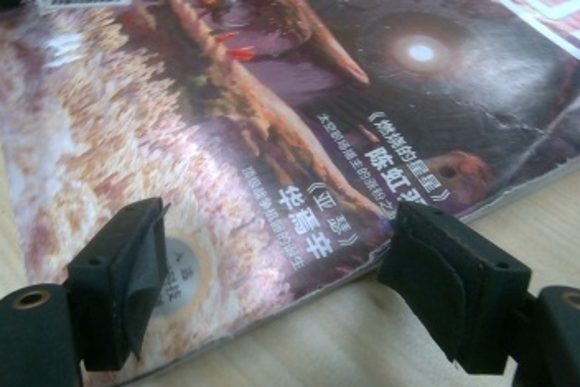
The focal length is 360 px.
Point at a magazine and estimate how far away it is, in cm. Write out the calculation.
Pixel: (282, 112)
Edge pixels: (12, 196), (528, 190)
Apparent size = sqrt((528 - 12)^2 + (196 - 190)^2) = 516 px
Actual size: about 17.2 cm
Distance from the camera = focal length * actual size / apparent size = 360 * 17.2 / 516 = 12.0 cm
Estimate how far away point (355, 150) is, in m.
0.105
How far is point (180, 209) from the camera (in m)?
0.099
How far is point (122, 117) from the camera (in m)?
0.119
